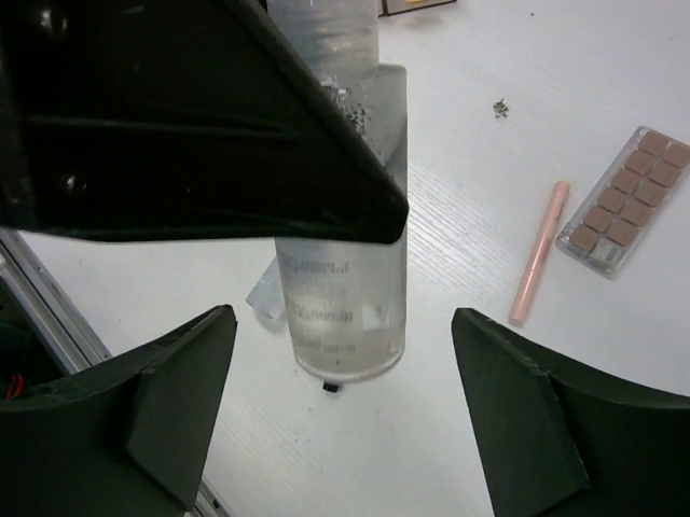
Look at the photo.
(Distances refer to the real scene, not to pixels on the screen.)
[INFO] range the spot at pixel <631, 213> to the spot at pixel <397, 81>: 13 inches
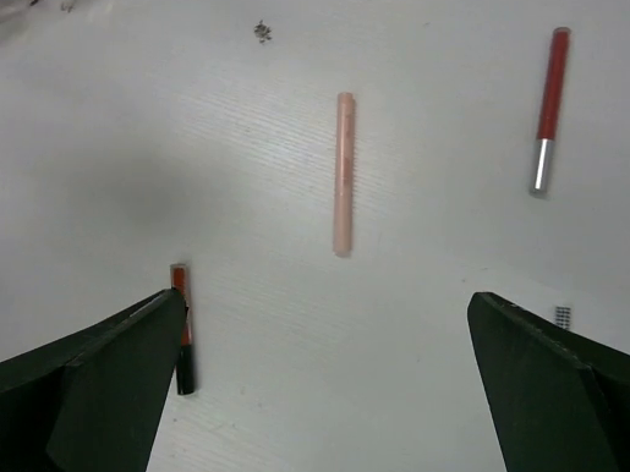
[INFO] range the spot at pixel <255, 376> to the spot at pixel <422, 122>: 9 inches
